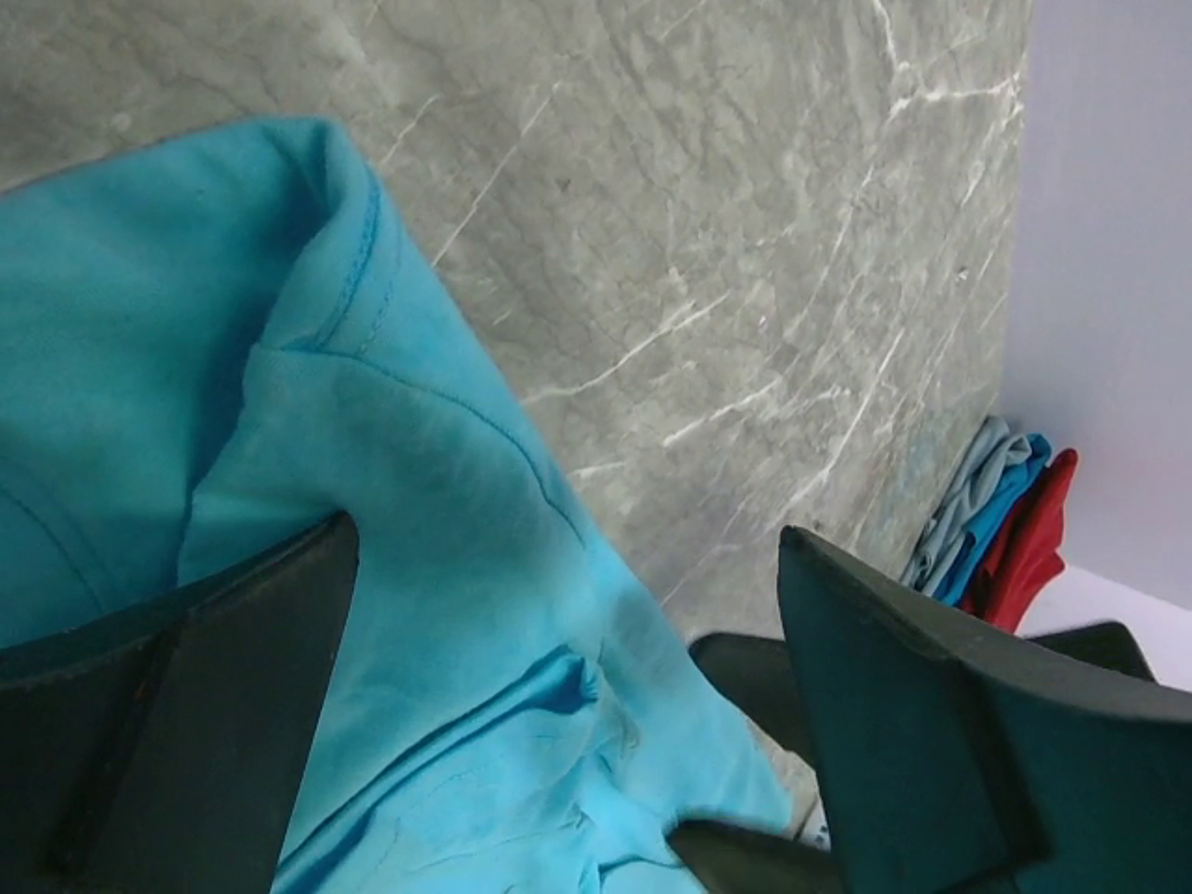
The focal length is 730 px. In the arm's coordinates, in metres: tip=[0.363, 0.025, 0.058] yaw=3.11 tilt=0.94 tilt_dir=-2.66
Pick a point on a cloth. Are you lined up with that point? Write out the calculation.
Cloth: at (237, 358)
Spot straight below the gripper: (481, 496)
Gap right in the picture ≈ -0.041 m
Gap up in the picture ≈ 0.041 m
Picture right, in the arm's axes = (cos(yaw), sin(yaw)) = (cos(3.11), sin(3.11)) = (-1.000, 0.032)
Picture up, in the arm's axes = (-sin(yaw), cos(yaw)) = (-0.032, -1.000)
Move = gap right * picture right + gap up * picture up = -0.041 * (-1.000, 0.032) + 0.041 * (-0.032, -1.000) = (0.040, -0.042) m
New position = tip + move = (0.363, 0.025) + (0.040, -0.042) = (0.403, -0.017) m
Length of the move = sqrt(0.040^2 + (-0.042)^2) = 0.058 m
Lined up (within 0.02 m)? 0.058 >= 0.02, so no
